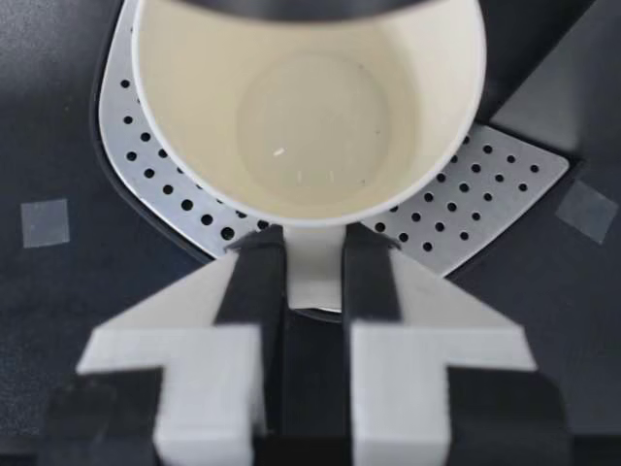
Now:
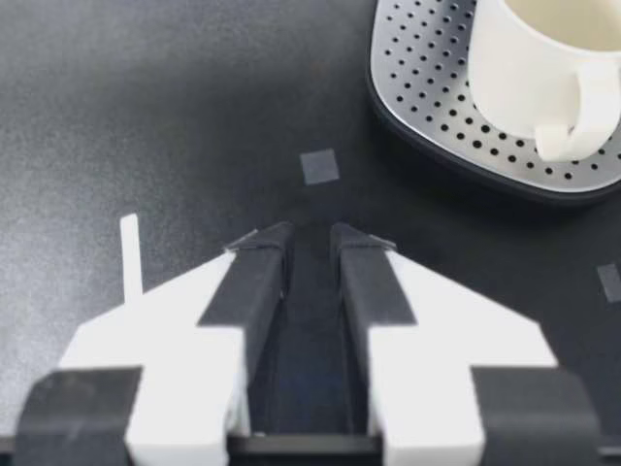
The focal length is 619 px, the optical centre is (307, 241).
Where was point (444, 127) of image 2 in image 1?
[188, 202]
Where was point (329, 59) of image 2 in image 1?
[77, 66]
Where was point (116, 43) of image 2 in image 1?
out of view
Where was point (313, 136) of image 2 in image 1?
[42, 178]
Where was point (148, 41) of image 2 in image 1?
out of view
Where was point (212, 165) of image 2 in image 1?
out of view
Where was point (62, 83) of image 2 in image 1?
out of view
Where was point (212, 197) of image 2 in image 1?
out of view
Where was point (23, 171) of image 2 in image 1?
out of view
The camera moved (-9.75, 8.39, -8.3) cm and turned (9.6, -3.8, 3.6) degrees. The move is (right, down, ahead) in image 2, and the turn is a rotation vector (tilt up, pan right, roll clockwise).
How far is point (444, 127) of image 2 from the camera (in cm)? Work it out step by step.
Match in image 1: (188, 202)
Lens distortion: small
Corrected for the turn = (188, 202) rotated by (-9.6, 3.8, -3.6) degrees = (231, 312)
Disparity in x = 231 − 444 = -213 px
Pixels from centre = 231 − 307 = -76 px
Depth = (focal length × move right − pixels from centre × move ahead) ÷ disparity = (619 × (-9.75) − (-76) × (-8.3)) ÷ (-213) = (-6035.25 − 630.8) ÷ (-213) = -6666.05 ÷ (-213) = 31.3 cm
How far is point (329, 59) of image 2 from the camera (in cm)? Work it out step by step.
Match in image 1: (77, 66)
Lens distortion: small
Corrected for the turn = (77, 66) rotated by (-9.6, 3.8, -3.6) degrees = (122, 189)
Disparity in x = 122 − 329 = -207 px
Pixels from centre = 122 − 307 = -185 px
Depth = (focal length × move right − pixels from centre × move ahead) ÷ disparity = (619 × (-9.75) − (-185) × (-8.3)) ÷ (-207) = (-6035.25 − 1535.5) ÷ (-207) = -7570.75 ÷ (-207) = 36.6 cm
